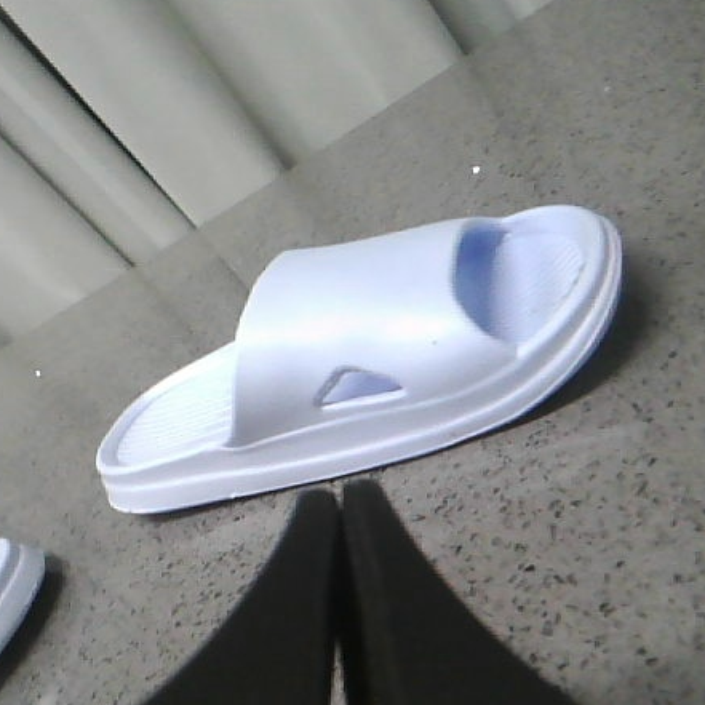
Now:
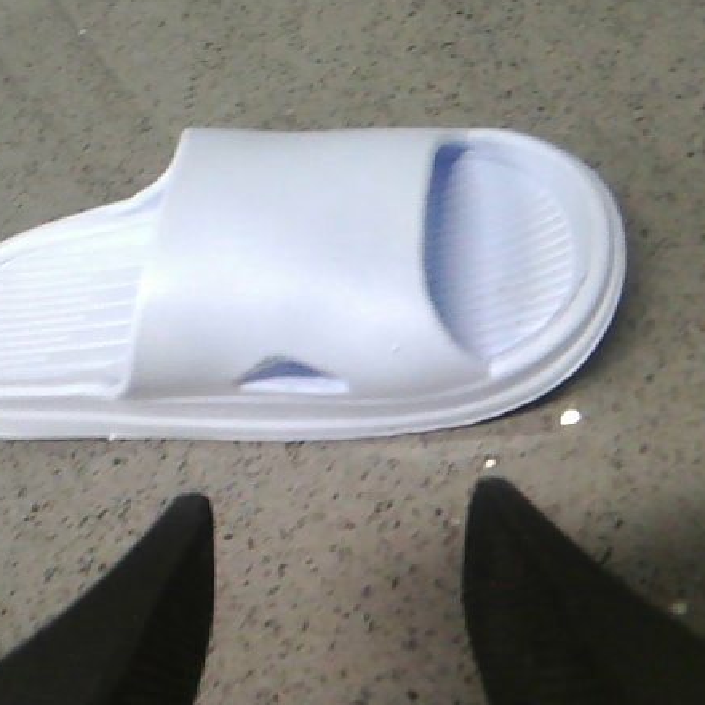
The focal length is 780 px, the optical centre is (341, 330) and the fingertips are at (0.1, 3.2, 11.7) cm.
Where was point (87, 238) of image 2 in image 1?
[220, 368]
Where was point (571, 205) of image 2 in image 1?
[577, 233]
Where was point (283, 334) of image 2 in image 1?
[346, 348]
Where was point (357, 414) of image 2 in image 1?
[419, 423]
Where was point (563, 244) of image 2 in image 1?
[573, 259]
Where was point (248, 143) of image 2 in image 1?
[320, 253]
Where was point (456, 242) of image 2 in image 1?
[498, 293]
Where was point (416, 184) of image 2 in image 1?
[450, 244]
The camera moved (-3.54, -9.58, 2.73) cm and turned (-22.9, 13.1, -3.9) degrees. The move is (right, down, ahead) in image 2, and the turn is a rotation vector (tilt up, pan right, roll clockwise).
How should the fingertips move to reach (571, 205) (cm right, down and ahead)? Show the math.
In image 1: (577, 233)
Lens distortion: small
Without the rotation = (577, 233) rotated by (22.9, -13.1, 3.9) degrees = (426, -95)
Shift in y = -95 - 205 = -300 px
Pixels from centre = -95 - 330 = -425 px
Depth = (focal length × move down - pixels from centre × move ahead) / shift = (780 × (-9.58) - (-425) × 2.73) / (-300) = (-7472.4 - (-1160.25)) / (-300) = -6312.15 / (-300) = 21.0 cm
Right of the camera = (x - centre x) × depth / focal length = (571 - 341) × 21.0 / 780 = 6.2 cm
Down from the camera = (y - centre y) × depth / focal length = (205 - 330) × 21.0 / 780 = -3.4 cm
From the fingertips = (right, down, depth) - fingertips = (6.2, -3.4, 21.0) - (0.1, 3.2, 11.7) = (6.1, -6.6, 9.3) cm
Between the fingers? no
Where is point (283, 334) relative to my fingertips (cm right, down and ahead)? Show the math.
In image 1: (346, 348)
Lens distortion: small
Without the rotation = (346, 348) rotated by (22.9, -13.1, 3.9) degrees = (166, 10)
Shift in y = 10 - 334 = -324 px
Pixels from centre = 10 - 330 = -320 px
Depth = (focal length × move down - pixels from centre × move ahead) / shift = (780 × (-9.58) - (-320) × 2.73) / (-324) = (-7472.4 - (-873.6)) / (-324) = -6598.8 / (-324) = 20.4 cm
Right of the camera = (x - centre x) × depth / focal length = (283 - 341) × 20.4 / 780 = -1.5 cm
Down from the camera = (y - centre y) × depth / focal length = (334 - 330) × 20.4 / 780 = 0.1 cm
From the fingertips = (right, down, depth) - fingertips = (-1.5, 0.1, 20.4) - (0.1, 3.2, 11.7) = (-1.6, -3.1, 8.7) cm
Between the fingers? no
